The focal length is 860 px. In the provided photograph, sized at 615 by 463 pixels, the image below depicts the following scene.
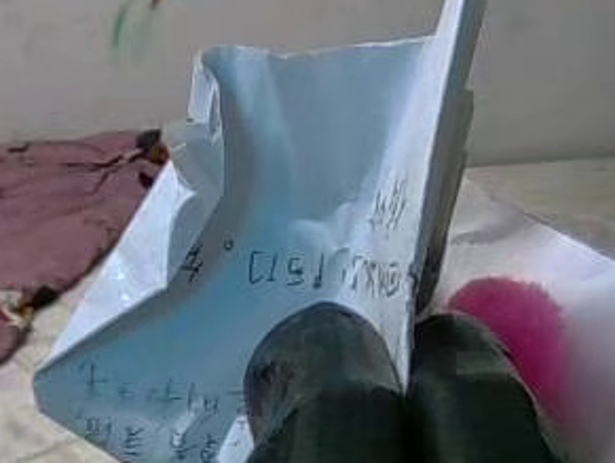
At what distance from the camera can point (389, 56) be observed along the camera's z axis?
4.90 inches

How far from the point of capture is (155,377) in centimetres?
13.3

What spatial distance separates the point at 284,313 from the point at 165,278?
0.019 meters

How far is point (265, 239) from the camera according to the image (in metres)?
0.135

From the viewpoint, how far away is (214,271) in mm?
135

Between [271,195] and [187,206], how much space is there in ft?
0.043

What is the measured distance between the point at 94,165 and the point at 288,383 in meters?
1.371

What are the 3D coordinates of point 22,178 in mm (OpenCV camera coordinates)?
(-452, -81, 1388)

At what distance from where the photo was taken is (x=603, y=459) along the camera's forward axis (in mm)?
108

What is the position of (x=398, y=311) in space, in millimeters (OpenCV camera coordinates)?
(11, 10, 104)

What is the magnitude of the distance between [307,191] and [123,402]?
43 millimetres

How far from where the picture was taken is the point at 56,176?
4.553 feet

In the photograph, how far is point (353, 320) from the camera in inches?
4.29

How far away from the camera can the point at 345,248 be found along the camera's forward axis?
0.130 meters

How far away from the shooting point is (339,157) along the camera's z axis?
13.1 centimetres

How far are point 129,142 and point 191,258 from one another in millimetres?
1327

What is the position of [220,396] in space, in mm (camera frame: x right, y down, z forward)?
(-14, 26, 133)

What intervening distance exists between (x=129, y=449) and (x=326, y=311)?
42mm
